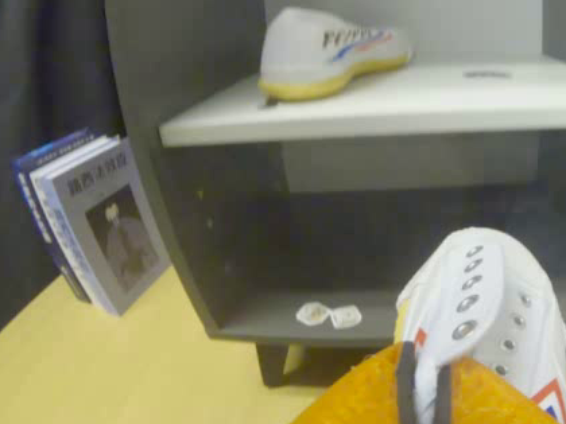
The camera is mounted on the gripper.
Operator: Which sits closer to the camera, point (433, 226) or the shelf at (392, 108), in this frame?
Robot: shelf at (392, 108)
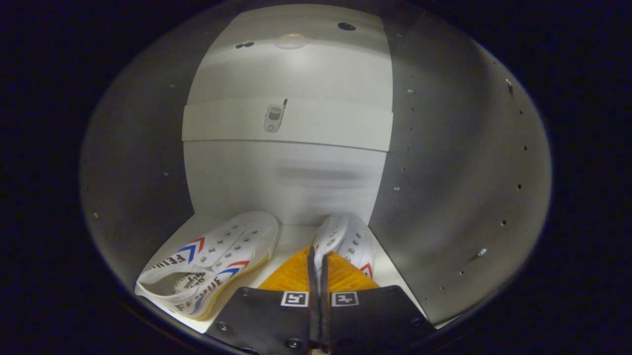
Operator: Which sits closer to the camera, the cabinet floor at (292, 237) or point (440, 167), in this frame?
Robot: point (440, 167)
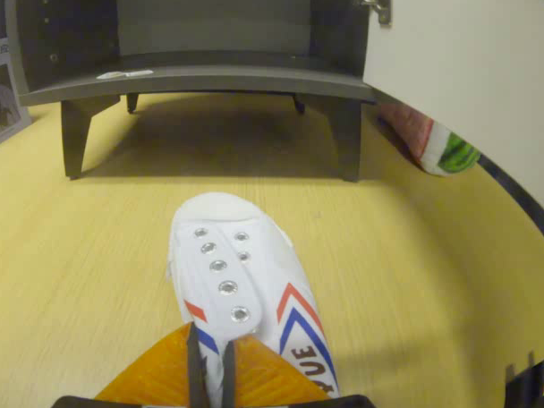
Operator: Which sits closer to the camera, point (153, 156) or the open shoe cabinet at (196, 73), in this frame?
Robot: open shoe cabinet at (196, 73)
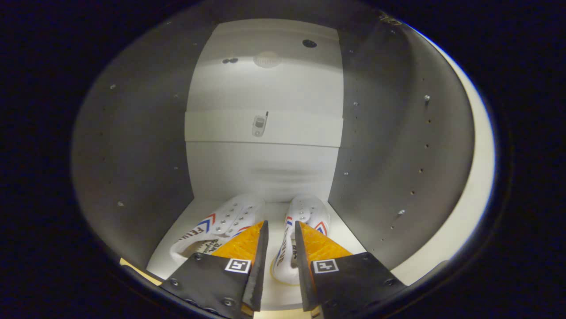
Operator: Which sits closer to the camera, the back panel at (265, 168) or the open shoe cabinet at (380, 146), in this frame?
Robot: open shoe cabinet
